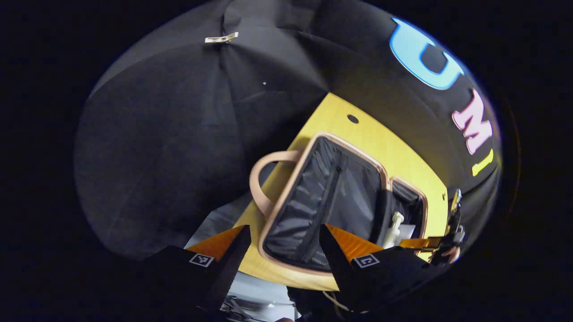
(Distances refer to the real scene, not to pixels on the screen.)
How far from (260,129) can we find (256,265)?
1.962 ft

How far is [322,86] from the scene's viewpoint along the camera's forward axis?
1.752 feet

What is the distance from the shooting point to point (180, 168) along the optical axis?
0.401 metres

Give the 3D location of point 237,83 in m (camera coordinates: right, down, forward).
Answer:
(-0.179, -0.313, 0.397)

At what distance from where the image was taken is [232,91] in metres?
0.410

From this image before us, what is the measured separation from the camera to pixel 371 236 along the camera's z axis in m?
0.228

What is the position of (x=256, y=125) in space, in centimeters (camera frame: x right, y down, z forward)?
(-14.7, -19.5, 60.8)

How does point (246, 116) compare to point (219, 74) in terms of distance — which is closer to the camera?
point (219, 74)

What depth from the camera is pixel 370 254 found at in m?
0.067

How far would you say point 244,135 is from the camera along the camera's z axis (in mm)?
600

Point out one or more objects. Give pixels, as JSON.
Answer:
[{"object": "tan loop handle", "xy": [262, 179]}]

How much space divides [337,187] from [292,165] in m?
0.113

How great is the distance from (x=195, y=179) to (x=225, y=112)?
0.315 metres

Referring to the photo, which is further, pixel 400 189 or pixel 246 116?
pixel 246 116

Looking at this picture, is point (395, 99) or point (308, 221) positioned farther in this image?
point (395, 99)

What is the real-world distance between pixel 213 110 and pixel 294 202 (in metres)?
0.393

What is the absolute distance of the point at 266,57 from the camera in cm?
35.9

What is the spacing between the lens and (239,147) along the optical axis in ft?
1.914
